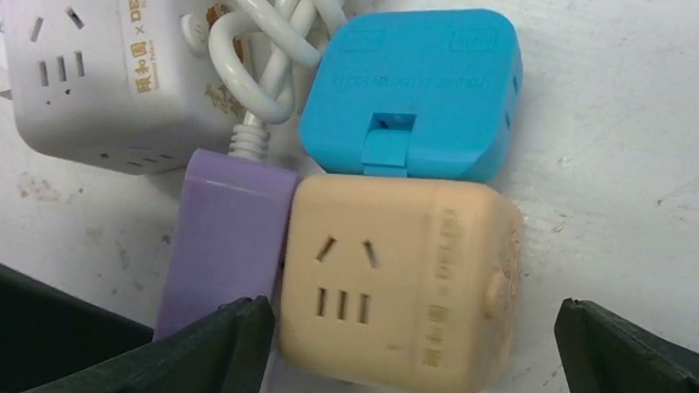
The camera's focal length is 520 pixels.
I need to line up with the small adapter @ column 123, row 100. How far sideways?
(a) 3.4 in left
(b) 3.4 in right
a
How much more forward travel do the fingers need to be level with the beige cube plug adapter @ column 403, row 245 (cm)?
0.5 cm
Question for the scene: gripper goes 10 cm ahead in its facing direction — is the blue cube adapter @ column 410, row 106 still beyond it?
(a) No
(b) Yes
a
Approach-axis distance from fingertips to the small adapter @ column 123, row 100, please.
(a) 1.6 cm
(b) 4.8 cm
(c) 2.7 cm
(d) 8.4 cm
b
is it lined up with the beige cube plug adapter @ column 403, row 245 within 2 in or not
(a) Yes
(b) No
a
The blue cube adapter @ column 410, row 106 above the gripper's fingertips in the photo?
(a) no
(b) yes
b
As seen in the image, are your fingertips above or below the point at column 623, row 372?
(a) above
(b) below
a
